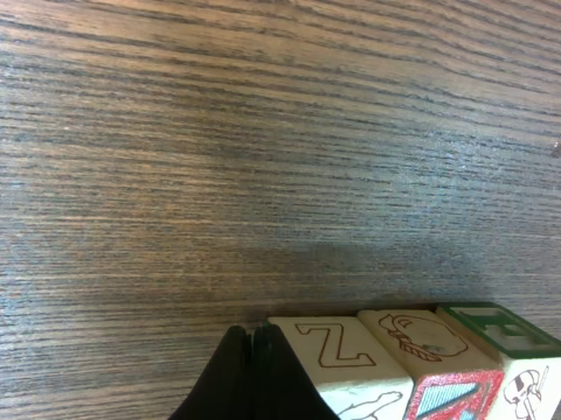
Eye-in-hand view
Input: camera to the spot at [369, 281] distance pls
A rough figure will do.
Output: Roughly 120 millimeters from the viewpoint.
Input: camera to the spot at [277, 172] distance pls
A rough figure will do.
Output: Roughly 100 millimeters from the viewpoint.
Input: camera to the spot at [73, 75] distance pls
A rough figure will do.
Output: Roughly 78 millimeters from the viewpoint.
Input: camera to the spot at [84, 141] distance pls
A rough figure will do.
Output: Roughly 82 millimeters from the viewpoint.
Input: camera to the spot at [147, 167] distance pls
A rough figure will do.
Output: Roughly 88 millimeters from the viewpoint.
Input: camera to the spot at [83, 215] distance pls
A rough figure will do.
Output: Roughly 87 millimeters from the viewpoint.
Input: Let me know the depth of the spot at [504, 310]. A rough figure will do.
Output: That's 135 millimeters.
Input: Give the 3D distance separating the spot at [147, 167] and the spot at [504, 310]. A rough figure will do.
Output: Somewhere around 127 millimeters.
